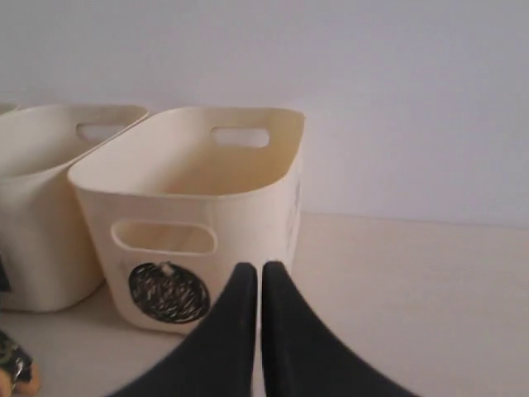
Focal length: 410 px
| gap fingertips the circle bin at <50, 270> | 30.2cm |
